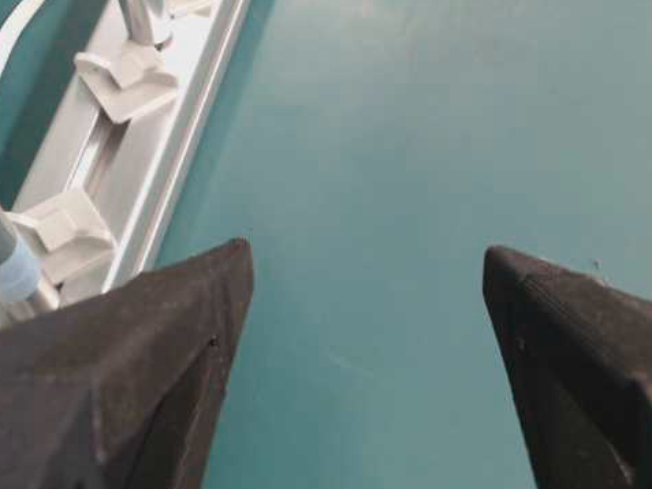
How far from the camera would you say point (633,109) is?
0.261 m

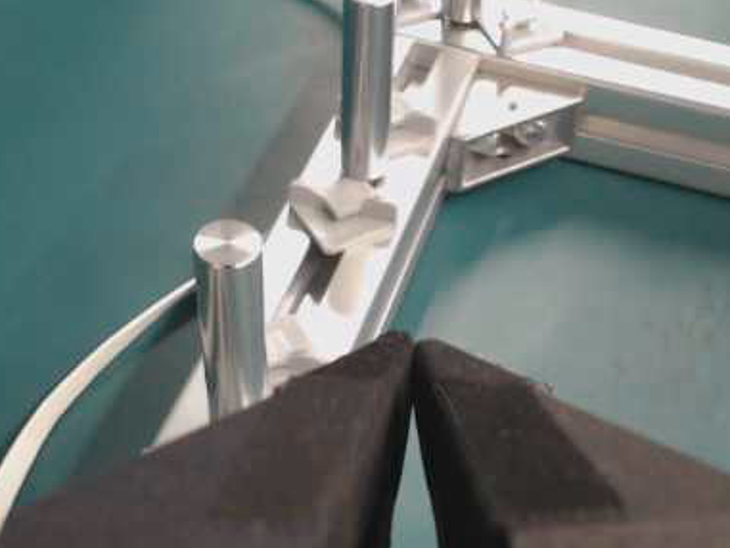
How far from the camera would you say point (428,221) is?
0.313 m

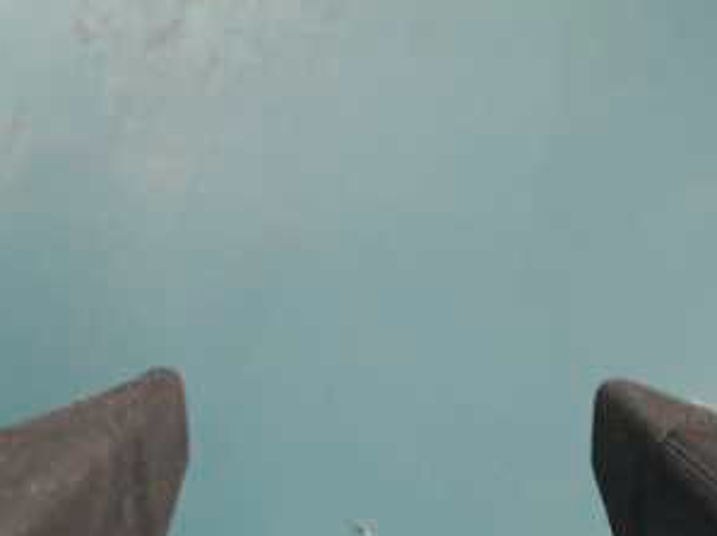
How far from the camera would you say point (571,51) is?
0.290 m

